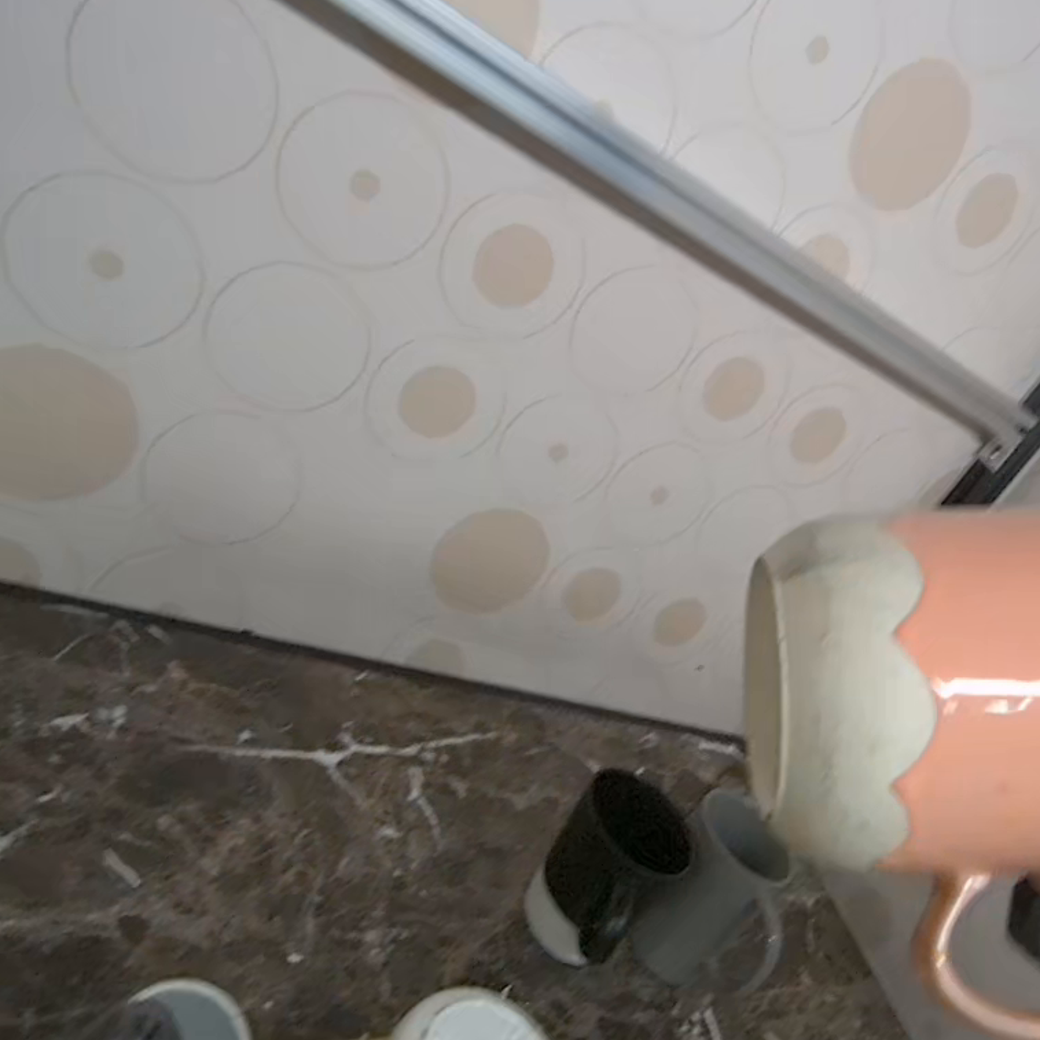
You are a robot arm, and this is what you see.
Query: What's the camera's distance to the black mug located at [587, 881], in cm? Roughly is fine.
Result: 60 cm.
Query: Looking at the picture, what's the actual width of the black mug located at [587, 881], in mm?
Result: 71 mm
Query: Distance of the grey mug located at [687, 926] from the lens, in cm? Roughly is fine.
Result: Looks like 66 cm.
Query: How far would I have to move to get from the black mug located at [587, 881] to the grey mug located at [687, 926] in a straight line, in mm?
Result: About 99 mm.
